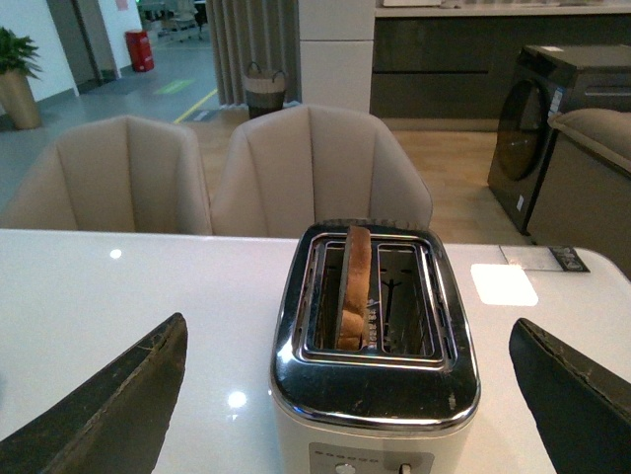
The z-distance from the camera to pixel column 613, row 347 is 538 millimeters.
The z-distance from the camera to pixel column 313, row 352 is 292 millimeters.
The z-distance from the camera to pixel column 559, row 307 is 601 millimeters.
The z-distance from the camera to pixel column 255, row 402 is 468 millimeters.
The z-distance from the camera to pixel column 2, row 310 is 600 millimeters.
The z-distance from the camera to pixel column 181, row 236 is 778 millimeters.
